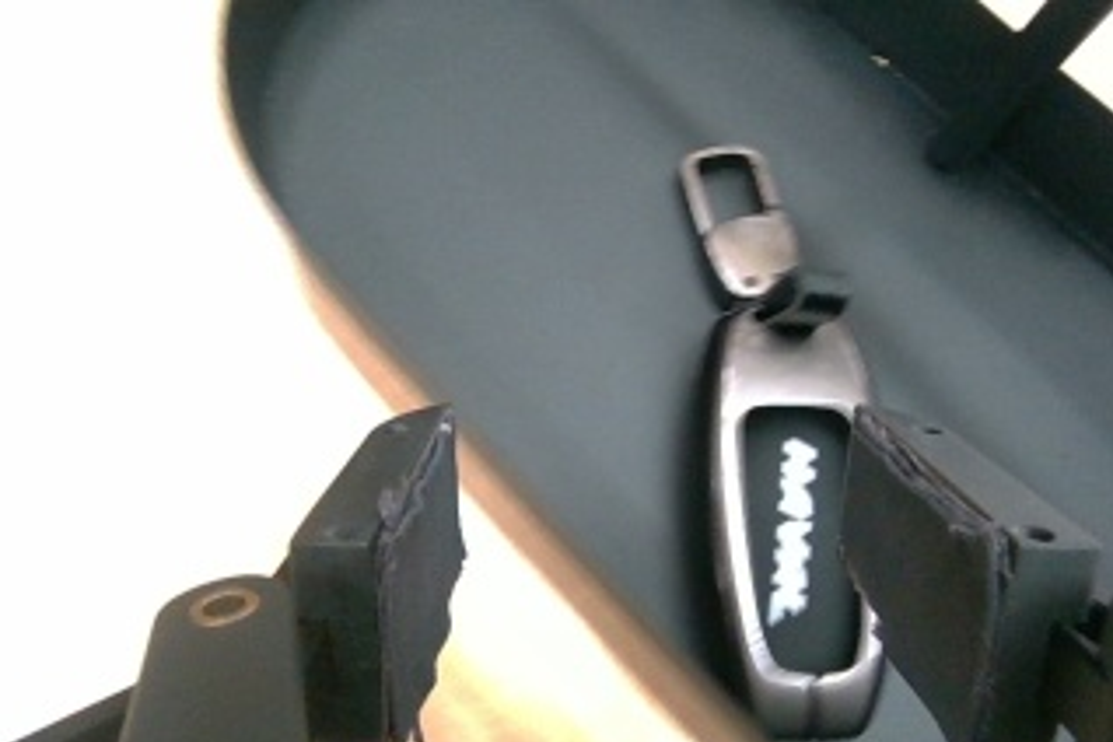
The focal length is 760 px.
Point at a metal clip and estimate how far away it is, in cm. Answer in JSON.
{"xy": [750, 243], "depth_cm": 18.3}
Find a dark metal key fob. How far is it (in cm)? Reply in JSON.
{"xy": [792, 386], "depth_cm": 16.0}
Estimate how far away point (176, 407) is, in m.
0.167
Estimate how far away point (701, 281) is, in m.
0.183
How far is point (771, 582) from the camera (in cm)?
14.8
